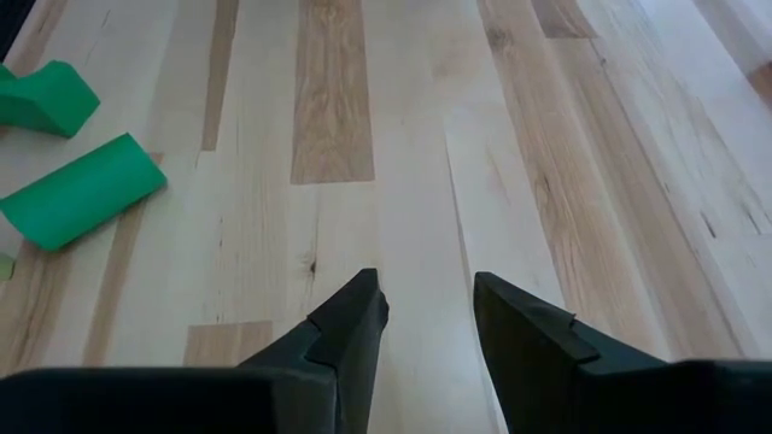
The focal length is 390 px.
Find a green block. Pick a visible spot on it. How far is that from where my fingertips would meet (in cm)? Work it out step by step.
Where the fingertips would meet: pixel (430, 287), depth ≈ 10.9 cm
Green block: pixel (50, 101), depth ≈ 20.5 cm
Forward = object depth − fingertip depth = 20.5 − 10.9 = 9.6 cm
Right of the fingertips ≈ -19.2 cm
Down from the fingertips ≈ -8.1 cm
Distance = √(forward² + right² + down²) = √(9.6² + (-19.2)² + (-8.1)²) = 22.9 cm
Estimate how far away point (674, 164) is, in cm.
23.2
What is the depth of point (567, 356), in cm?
6.1
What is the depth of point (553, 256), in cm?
20.1
